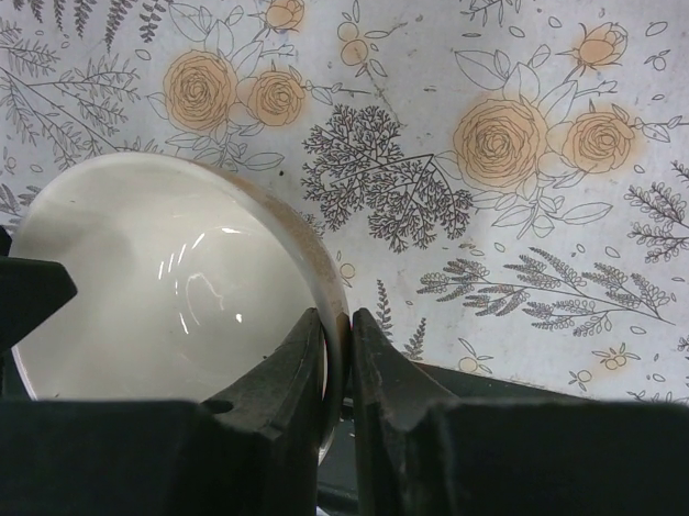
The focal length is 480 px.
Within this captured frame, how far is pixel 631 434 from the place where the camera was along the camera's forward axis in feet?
0.106

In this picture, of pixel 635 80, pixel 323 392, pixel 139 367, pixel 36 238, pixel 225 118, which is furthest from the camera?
pixel 225 118

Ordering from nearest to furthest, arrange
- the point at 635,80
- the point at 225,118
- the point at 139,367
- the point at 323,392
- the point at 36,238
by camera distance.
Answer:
the point at 323,392 < the point at 36,238 < the point at 139,367 < the point at 635,80 < the point at 225,118

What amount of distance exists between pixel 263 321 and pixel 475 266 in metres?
0.102

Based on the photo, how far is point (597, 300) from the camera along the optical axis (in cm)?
21.1

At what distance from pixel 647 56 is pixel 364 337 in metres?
0.177

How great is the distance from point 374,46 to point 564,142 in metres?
0.094

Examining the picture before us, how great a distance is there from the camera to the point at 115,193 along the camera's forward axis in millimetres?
149

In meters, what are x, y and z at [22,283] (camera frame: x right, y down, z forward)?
(-0.090, 0.007, 0.131)

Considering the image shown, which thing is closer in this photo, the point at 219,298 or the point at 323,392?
the point at 323,392

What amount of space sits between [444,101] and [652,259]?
114 millimetres

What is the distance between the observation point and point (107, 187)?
14.3cm

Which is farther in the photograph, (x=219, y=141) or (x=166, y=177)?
(x=219, y=141)

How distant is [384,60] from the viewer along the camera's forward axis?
0.217 m

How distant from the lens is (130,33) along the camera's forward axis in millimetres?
239

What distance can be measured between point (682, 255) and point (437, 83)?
12.9cm

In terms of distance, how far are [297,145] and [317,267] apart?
114 millimetres

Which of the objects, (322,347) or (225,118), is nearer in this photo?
(322,347)

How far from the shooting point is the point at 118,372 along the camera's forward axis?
0.568 feet

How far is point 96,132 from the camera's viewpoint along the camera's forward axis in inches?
9.84

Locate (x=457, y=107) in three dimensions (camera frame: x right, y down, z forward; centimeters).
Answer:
(5.0, -6.8, 21.3)

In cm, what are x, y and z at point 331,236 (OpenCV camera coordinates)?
(-0.7, -1.0, 23.2)

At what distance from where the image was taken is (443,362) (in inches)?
8.99
